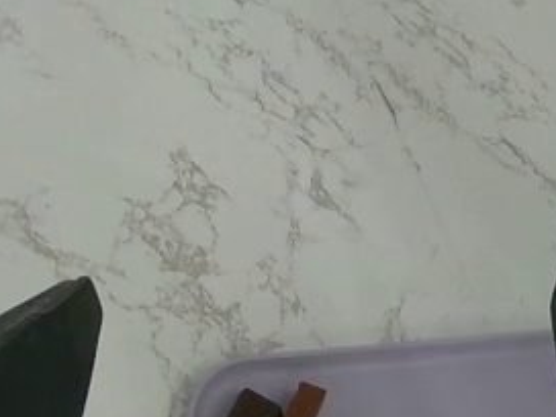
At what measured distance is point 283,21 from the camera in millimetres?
596

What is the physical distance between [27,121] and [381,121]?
0.772 ft

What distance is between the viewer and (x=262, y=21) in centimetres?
59.3

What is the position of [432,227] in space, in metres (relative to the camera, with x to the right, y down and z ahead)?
(0.101, 0.012, 0.517)

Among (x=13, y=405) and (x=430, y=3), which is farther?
(x=430, y=3)

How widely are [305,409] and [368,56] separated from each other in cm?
27.9

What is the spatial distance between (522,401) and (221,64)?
0.300m

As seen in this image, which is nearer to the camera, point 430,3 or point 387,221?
point 387,221

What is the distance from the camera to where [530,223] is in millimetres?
529

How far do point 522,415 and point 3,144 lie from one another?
1.164 ft

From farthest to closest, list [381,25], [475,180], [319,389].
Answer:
[381,25] → [475,180] → [319,389]

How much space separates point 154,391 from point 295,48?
27.1 cm

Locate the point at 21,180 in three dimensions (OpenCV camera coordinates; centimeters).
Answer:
(-15.6, -1.7, 49.8)

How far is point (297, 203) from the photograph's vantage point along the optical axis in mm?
515

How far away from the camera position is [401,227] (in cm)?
51.4

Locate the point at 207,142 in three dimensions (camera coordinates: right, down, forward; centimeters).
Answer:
(-4.6, -4.4, 53.0)

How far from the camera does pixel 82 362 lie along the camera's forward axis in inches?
5.65

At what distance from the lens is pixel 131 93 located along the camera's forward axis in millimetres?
544

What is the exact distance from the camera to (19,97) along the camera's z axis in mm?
531

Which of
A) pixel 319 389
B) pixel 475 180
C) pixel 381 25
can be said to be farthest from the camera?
pixel 381 25

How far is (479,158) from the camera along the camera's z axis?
0.552m

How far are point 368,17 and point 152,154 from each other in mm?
208

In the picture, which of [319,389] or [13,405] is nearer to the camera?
[13,405]
